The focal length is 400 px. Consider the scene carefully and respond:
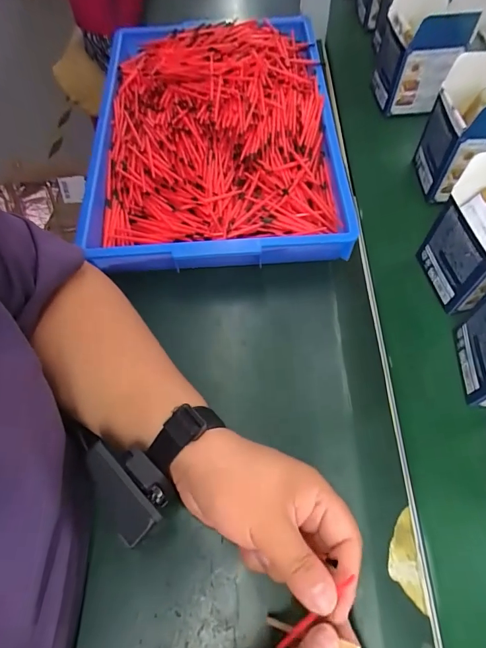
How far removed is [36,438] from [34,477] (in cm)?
2.5

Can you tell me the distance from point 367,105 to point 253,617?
0.677m

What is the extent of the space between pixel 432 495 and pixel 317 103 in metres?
0.528

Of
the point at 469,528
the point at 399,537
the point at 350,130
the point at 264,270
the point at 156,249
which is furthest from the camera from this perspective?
the point at 350,130

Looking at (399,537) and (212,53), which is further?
(212,53)

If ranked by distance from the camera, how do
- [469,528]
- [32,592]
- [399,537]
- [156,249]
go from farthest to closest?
[469,528], [156,249], [399,537], [32,592]

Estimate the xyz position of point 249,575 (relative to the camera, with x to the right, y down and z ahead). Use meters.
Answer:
(0.005, 0.195, 0.313)

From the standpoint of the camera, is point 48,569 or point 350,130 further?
point 350,130

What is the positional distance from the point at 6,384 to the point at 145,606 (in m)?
0.198

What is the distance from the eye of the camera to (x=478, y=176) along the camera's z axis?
365 millimetres

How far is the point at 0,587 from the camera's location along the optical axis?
0.738 feet

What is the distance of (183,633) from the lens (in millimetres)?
296

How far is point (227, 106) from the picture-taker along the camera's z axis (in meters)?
0.495

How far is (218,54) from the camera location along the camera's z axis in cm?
51.8

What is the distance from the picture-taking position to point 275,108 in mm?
493

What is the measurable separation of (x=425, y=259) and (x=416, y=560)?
0.286 meters

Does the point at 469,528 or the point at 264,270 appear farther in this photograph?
the point at 469,528

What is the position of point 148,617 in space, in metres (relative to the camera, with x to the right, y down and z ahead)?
(-0.070, 0.219, 0.301)

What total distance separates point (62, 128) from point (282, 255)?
127.3cm

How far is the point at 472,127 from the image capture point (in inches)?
15.88

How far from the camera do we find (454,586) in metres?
0.495

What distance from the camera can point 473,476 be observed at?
1.655 ft

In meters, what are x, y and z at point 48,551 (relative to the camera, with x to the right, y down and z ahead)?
(-0.125, 0.146, 0.259)
